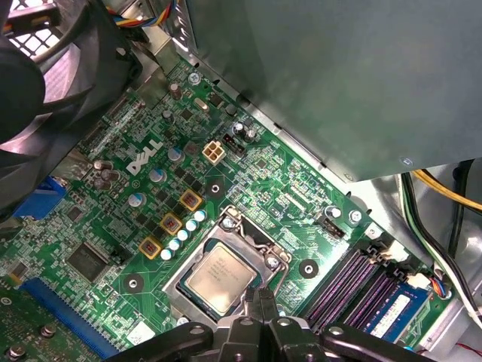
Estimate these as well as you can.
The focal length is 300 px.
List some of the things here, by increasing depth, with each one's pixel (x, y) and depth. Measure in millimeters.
1. gray metal box: [372, 88]; 99 mm
2. black cooling fan: [50, 100]; 125 mm
3. blue RAM stick: [393, 316]; 160 mm
4. blue RAM stick: [45, 296]; 168 mm
5. silver CPU processor: [236, 256]; 177 mm
6. green motherboard: [200, 149]; 186 mm

